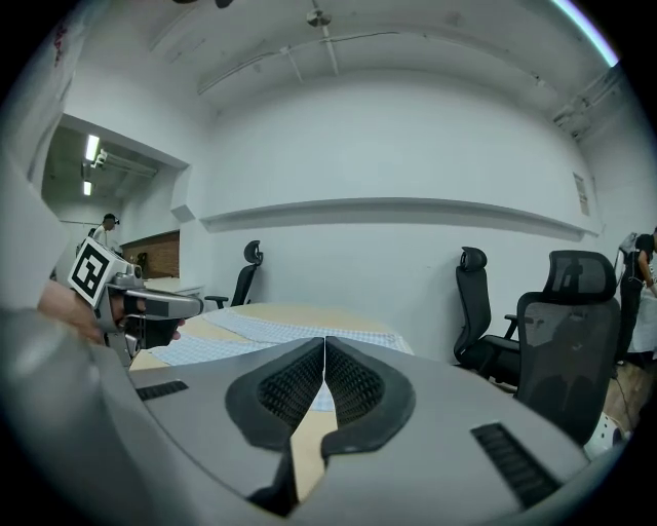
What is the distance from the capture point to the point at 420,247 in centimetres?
109.9

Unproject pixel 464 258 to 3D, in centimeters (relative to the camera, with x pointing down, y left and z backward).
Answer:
(-1.4, -100.4, -91.3)

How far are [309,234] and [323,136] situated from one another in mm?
865

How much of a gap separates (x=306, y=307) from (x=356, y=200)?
83.6 cm

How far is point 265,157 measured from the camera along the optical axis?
1.238 metres

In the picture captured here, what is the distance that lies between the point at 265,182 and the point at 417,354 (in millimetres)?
2001

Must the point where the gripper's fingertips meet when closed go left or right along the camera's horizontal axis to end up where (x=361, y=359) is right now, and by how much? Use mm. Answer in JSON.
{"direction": "right", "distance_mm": 27}

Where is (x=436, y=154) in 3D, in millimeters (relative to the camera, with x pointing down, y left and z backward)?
(-821, -858, -920)

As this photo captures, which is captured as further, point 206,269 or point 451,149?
point 206,269

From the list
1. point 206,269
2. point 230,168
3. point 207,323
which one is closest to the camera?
point 207,323

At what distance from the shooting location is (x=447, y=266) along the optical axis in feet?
3.446

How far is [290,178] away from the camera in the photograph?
3.877ft

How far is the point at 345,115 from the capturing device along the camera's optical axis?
42.14 inches

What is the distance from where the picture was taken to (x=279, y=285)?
135.9 centimetres

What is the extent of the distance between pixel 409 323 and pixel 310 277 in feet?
2.938

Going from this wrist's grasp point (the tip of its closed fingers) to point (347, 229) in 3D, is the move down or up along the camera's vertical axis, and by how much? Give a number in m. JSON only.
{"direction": "up", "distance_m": 0.298}

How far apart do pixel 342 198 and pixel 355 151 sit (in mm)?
416

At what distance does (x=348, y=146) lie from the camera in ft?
3.525

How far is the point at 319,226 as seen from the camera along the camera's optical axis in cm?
127.0

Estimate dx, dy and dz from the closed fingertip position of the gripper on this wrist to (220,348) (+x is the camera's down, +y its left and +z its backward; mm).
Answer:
(240, 344, -309)

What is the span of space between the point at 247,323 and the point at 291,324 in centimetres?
20.2

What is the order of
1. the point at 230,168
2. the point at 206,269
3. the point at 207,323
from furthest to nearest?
the point at 206,269 → the point at 230,168 → the point at 207,323

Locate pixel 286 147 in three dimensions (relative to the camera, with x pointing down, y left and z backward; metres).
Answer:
(-1.006, 0.351, -1.189)

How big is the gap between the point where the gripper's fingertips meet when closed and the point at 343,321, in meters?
0.668

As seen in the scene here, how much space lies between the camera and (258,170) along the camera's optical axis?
125.3 centimetres

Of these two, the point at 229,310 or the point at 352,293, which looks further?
the point at 352,293
